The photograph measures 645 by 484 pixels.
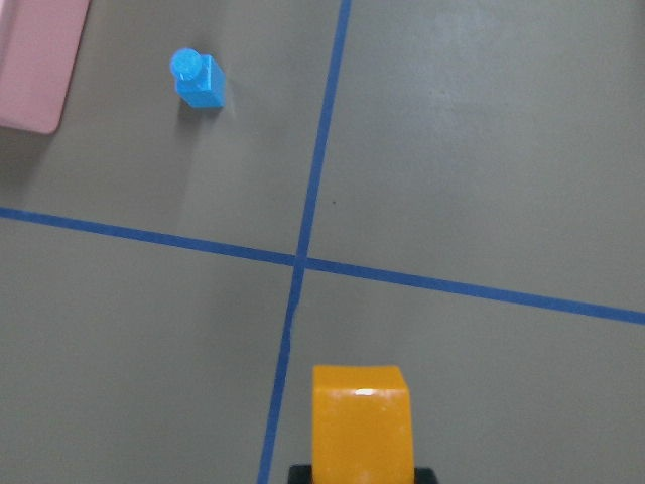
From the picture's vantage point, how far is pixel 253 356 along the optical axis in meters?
0.408

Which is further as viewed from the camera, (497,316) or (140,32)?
(140,32)

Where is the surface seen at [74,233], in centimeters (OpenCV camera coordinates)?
(-23.3, -0.7, 43.5)

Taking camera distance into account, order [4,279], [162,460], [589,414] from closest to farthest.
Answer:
[589,414], [162,460], [4,279]

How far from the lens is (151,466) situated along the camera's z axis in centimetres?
40.8

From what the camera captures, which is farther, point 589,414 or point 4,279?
point 4,279

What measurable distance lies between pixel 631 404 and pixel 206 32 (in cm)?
49.4

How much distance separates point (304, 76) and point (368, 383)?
1.120 ft

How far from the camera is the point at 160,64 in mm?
444

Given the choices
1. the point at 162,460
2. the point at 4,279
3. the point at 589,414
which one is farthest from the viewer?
the point at 4,279

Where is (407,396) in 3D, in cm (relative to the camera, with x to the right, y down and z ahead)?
(2.6, 4.9, 14.6)

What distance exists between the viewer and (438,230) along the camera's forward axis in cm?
40.3

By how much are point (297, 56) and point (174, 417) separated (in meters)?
0.343

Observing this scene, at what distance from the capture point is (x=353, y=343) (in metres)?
0.402

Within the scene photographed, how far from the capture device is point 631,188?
391 mm

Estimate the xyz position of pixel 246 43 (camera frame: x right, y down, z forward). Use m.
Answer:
(-0.073, -0.185, 0.437)

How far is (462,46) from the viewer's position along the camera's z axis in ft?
1.367

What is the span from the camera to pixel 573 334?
0.385 m

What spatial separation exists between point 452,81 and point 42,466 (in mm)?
504

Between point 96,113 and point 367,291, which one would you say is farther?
point 96,113

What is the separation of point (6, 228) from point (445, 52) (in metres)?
0.441

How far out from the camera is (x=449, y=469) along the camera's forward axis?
1.261 ft

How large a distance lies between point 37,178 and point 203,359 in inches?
9.29
